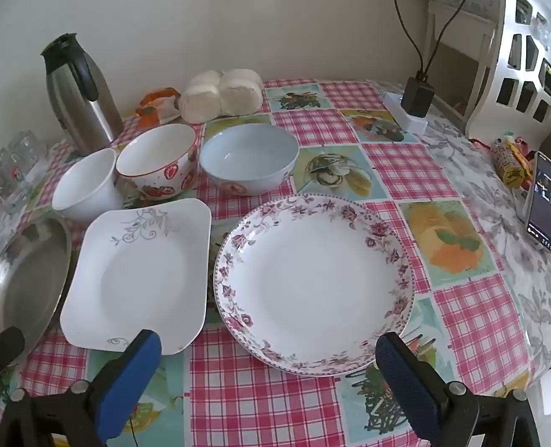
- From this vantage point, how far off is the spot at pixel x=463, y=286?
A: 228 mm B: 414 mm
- A
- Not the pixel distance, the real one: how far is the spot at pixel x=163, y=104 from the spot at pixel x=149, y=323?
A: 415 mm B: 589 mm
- A
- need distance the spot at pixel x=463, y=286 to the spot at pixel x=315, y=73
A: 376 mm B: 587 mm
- B
